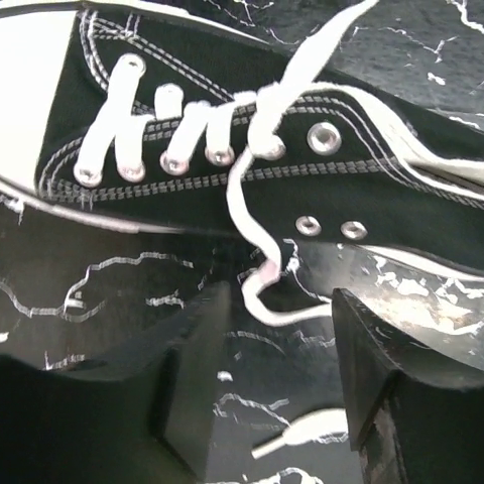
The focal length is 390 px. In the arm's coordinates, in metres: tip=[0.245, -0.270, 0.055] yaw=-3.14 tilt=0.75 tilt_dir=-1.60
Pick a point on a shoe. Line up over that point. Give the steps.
Shoe: at (122, 115)
Going straight down, the gripper lands at: (280, 275)
Offset right in the picture ≈ -0.056 m
Offset up in the picture ≈ 0.064 m
Picture right, in the arm's axes = (cos(yaw), sin(yaw)) = (cos(-3.14), sin(-3.14)) = (-1.000, -0.002)
Picture up, in the arm's axes = (-sin(yaw), cos(yaw)) = (0.002, -1.000)
Move = offset right · picture right + offset up · picture up = -0.056 · (-1.000, -0.002) + 0.064 · (0.002, -1.000) = (0.056, -0.064) m
New position = tip + move = (0.245, -0.270) + (0.056, -0.064) = (0.301, -0.334) m
Length of the move = √(0.056² + (-0.064)²) = 0.085 m
Lined up before the move (within 0.02 m)? 0.085 ≥ 0.02, so no
